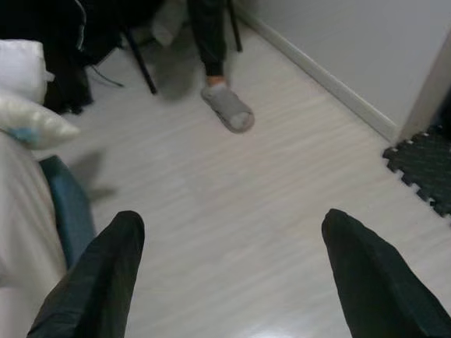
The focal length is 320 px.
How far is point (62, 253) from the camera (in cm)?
60.9
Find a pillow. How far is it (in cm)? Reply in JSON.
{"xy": [29, 122], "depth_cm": 64.4}
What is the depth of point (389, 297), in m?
0.068
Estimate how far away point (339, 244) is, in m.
0.093
